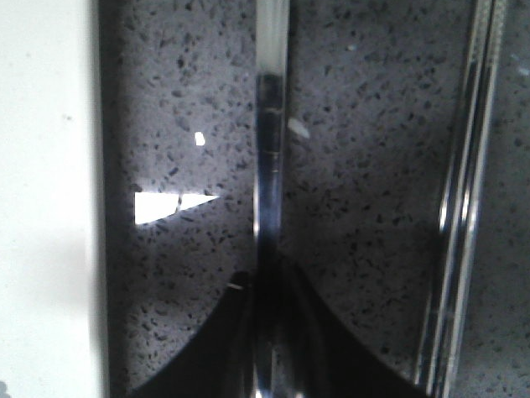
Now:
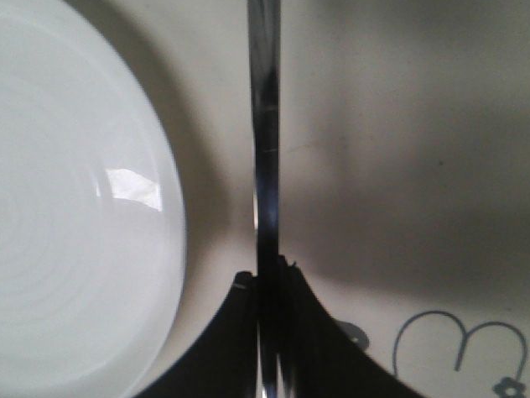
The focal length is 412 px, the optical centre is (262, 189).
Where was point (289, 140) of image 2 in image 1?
out of view
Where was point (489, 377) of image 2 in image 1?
out of view
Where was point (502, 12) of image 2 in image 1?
out of view
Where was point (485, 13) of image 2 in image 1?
out of view
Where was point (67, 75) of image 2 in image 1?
out of view
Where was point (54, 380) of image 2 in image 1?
out of view
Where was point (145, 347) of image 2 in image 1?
out of view
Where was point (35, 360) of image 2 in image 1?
out of view
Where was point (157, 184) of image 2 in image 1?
out of view
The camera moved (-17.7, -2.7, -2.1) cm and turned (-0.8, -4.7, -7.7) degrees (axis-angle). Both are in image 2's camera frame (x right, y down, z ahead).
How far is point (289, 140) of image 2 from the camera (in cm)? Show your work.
Same point in image 1: out of view, so can't triangulate
Depth ≈ 15.2 cm
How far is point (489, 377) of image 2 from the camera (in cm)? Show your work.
Same point in image 1: out of view, so can't triangulate
Depth ≈ 15.9 cm
